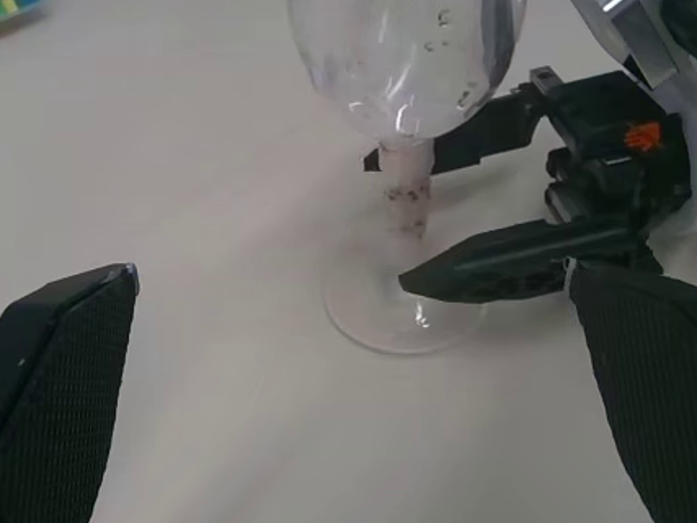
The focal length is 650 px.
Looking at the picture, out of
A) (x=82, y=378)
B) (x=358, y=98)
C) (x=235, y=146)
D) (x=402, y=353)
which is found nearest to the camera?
(x=82, y=378)

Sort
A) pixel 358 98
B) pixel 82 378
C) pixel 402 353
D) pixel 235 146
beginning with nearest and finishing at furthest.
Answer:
1. pixel 82 378
2. pixel 358 98
3. pixel 402 353
4. pixel 235 146

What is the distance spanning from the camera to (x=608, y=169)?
0.220 metres

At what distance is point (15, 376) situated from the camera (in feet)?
0.209

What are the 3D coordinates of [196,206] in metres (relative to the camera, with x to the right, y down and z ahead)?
(-0.077, -0.028, 0.322)

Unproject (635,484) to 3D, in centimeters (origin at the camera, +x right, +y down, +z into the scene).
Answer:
(3.8, 2.9, 8.8)

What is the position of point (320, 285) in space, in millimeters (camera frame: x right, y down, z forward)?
(-12, 10, 280)

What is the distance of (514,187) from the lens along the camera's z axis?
31.5 cm

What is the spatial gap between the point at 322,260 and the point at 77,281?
205mm

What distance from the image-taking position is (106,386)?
84 mm

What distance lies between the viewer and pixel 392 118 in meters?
0.181

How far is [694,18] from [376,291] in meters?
0.151

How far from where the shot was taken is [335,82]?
0.179 metres

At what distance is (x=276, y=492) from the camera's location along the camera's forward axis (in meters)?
0.214

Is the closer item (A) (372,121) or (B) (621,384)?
(B) (621,384)

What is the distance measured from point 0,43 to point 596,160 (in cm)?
46.5

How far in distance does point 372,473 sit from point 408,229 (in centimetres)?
9.6

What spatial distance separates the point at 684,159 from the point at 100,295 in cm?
20.1

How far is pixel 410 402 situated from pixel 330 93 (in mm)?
116

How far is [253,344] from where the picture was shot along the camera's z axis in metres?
0.259

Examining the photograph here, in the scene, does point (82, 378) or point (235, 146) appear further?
point (235, 146)

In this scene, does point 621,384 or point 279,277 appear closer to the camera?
point 621,384

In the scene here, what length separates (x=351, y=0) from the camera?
0.535 ft
